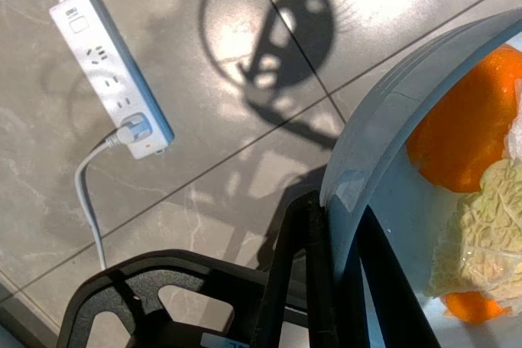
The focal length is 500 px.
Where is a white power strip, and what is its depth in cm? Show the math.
Pixel: (82, 19)
Endpoints: (92, 85), (133, 61)
Span in the image = √((133 - 92)² + (85 - 61)²) = 48 px
Actual span ≈ 6.0 cm
Distance from the camera = focal length · actual span / span in the image = 500 · 6.0 / 48 = 62.5 cm
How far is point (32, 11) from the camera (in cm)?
61.9
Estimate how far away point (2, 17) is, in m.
0.623
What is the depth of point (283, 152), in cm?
69.4
